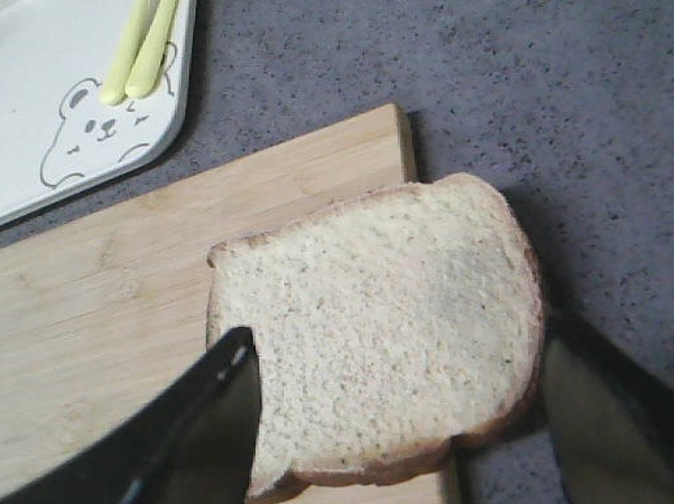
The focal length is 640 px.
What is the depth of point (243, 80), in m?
0.40
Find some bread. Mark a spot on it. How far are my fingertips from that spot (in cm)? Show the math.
Where the fingertips would meet: at (410, 366), depth ≈ 11.7 cm
Bread: at (390, 306), depth ≈ 23.7 cm
Forward = object depth − fingertip depth = 23.7 − 11.7 = 12.0 cm
Right of the fingertips ≈ -0.4 cm
Down from the fingertips ≈ 1.1 cm
Distance = √(forward² + right² + down²) = √(12.0² + (-0.4)² + 1.1²) = 12.1 cm
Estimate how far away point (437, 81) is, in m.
0.33
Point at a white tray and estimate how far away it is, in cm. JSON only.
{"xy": [51, 141], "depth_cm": 44.9}
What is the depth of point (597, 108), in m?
0.28
